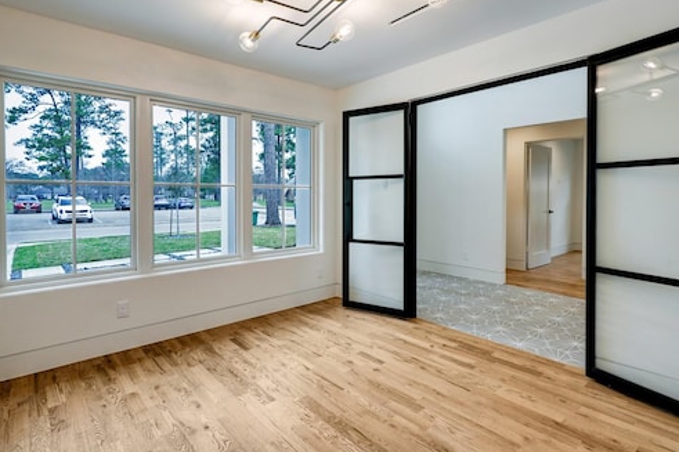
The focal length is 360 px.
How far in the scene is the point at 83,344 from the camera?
298 cm

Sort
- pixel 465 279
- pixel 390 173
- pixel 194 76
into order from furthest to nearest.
1. pixel 465 279
2. pixel 390 173
3. pixel 194 76

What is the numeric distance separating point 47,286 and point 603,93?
4359 millimetres

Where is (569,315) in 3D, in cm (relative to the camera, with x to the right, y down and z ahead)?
(249, 96, 393)

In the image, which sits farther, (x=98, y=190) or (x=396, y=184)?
(x=396, y=184)

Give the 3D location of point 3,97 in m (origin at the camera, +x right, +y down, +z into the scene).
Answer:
(-2.49, -0.96, 2.67)

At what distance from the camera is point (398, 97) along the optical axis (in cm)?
381

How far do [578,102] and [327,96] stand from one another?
3309mm

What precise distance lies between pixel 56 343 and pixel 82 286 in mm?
436

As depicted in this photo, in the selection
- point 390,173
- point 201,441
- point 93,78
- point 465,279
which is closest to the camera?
point 201,441

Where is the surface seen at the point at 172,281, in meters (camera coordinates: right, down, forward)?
(-1.54, 0.50, 3.40)

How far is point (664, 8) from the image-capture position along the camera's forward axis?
2146 millimetres

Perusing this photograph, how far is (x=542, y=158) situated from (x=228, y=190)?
18.7 ft

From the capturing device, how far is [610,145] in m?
2.45

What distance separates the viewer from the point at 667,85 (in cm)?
216

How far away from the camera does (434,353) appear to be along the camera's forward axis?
121 inches

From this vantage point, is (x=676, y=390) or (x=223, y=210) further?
(x=223, y=210)

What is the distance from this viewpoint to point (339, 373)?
2736 mm

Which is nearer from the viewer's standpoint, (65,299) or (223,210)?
(65,299)

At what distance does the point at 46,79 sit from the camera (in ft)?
9.13

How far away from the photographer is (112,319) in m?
3.11

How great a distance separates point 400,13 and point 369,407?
8.90ft

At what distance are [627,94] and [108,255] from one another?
418cm
